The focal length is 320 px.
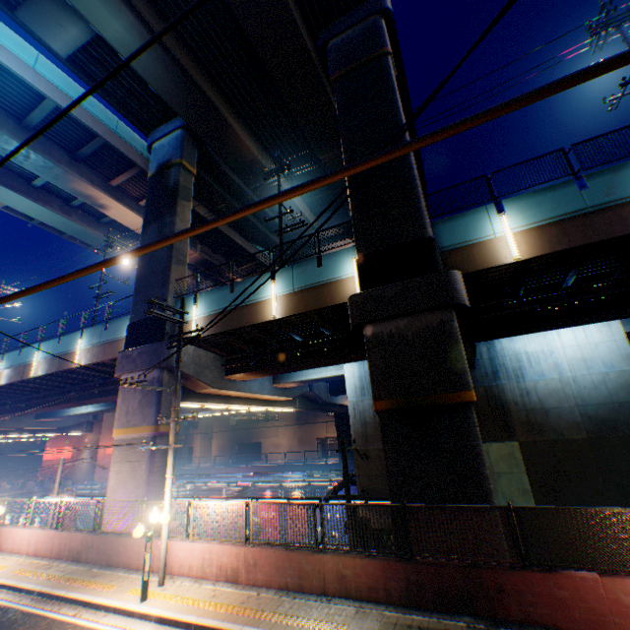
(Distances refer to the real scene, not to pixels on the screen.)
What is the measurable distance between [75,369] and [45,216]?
14.9 m

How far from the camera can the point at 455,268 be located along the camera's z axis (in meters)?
11.9

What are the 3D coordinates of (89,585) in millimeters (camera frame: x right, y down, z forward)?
(-7491, 8960, 10445)

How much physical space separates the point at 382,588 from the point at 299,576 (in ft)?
7.84

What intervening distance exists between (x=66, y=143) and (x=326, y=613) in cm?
3020

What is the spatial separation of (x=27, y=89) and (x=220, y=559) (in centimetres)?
2734

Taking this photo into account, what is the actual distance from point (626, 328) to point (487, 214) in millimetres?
11259

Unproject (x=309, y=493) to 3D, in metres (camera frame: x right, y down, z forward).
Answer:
(-0.53, 17.54, 30.92)

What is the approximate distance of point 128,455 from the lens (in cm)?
1539

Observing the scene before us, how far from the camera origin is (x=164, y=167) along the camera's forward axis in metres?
21.4

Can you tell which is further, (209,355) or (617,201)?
(209,355)

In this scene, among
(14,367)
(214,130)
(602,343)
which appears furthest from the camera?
(14,367)

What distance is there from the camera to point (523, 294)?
45.1ft

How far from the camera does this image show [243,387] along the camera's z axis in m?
20.8

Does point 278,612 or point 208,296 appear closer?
point 278,612

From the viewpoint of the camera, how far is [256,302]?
15586mm

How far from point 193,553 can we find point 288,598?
3892 millimetres

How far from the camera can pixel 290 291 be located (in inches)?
585

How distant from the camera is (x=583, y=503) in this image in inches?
589

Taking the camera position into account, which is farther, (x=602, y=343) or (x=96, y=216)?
(x=96, y=216)

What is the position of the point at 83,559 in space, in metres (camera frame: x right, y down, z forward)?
(-9.26, 9.77, 12.58)

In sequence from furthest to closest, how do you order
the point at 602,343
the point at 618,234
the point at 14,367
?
the point at 14,367, the point at 602,343, the point at 618,234

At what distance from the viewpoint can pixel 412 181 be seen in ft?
42.6
